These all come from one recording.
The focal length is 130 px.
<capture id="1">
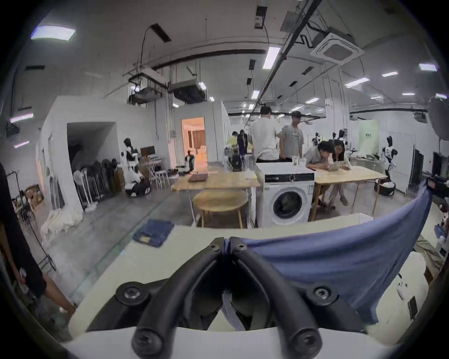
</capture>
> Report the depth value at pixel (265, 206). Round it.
1.4 meters
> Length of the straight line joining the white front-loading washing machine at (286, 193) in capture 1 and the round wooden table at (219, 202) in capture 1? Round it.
0.8 meters
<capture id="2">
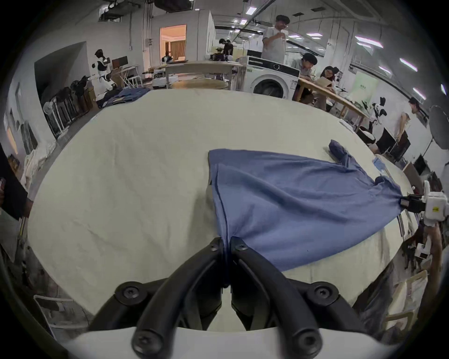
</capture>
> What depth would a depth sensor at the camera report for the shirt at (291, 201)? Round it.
0.2 meters
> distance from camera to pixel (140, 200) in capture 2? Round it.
0.2 meters
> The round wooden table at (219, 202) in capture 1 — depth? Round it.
1.7 meters
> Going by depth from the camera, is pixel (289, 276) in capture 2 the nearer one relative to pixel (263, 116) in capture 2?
yes
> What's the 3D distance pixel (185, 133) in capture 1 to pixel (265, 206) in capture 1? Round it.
5.9 meters
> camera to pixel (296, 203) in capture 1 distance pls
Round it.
1.3 meters
